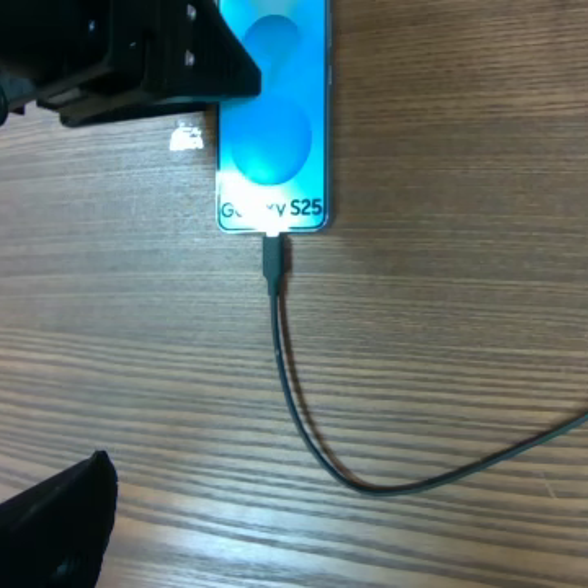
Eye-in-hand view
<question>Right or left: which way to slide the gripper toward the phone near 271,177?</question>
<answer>left</answer>
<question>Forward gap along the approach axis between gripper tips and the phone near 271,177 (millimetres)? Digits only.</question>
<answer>228</answer>
